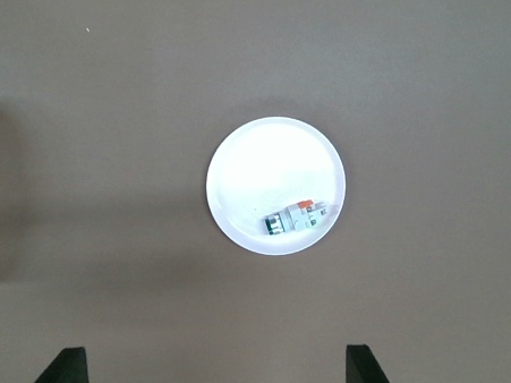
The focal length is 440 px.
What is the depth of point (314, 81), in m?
0.58
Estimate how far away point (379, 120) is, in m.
0.59
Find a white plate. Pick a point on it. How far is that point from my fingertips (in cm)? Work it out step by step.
Where the fingertips would meet: pixel (217, 354), depth ≈ 16.4 cm
White plate: pixel (266, 164), depth ≈ 58.7 cm
Forward = object depth - fingertip depth = 58.7 - 16.4 = 42.3 cm
Right of the fingertips ≈ 3.8 cm
Down from the fingertips ≈ -9.9 cm
Distance = sqrt(forward^2 + right^2 + down^2) = sqrt(42.3^2 + 3.8^2 + (-9.9)^2) = 43.6 cm
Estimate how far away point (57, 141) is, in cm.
58.8
